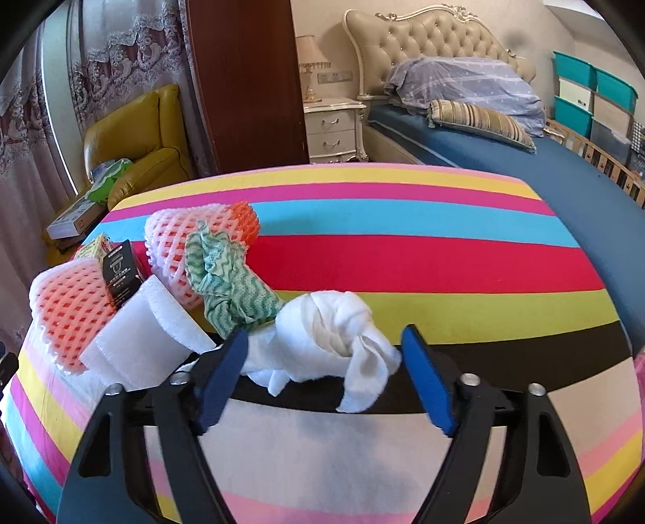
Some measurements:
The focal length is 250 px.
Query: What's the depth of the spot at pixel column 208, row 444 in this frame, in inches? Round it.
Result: 4 inches
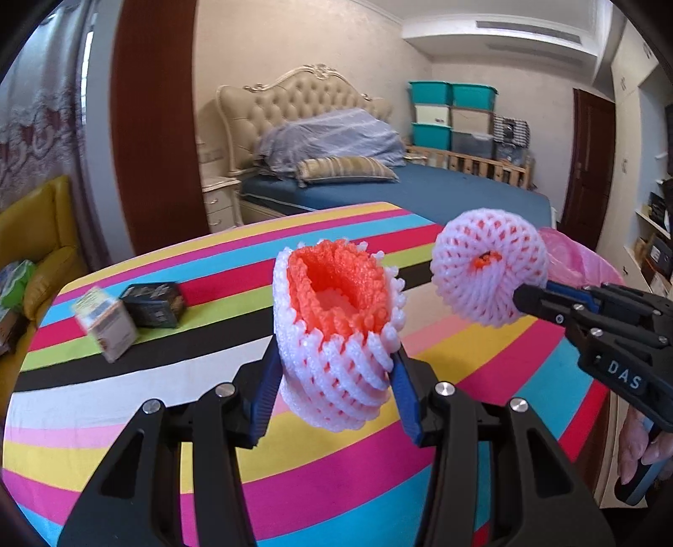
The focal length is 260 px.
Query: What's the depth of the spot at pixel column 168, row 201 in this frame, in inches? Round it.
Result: 25 inches
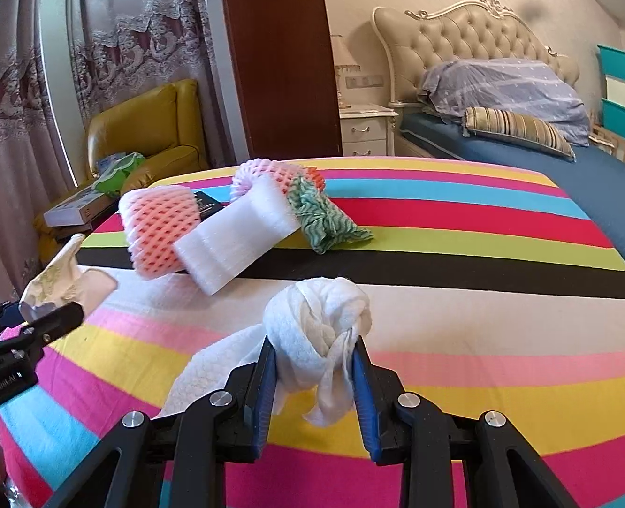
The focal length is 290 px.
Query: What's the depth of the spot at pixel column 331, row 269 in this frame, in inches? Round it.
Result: 9 inches
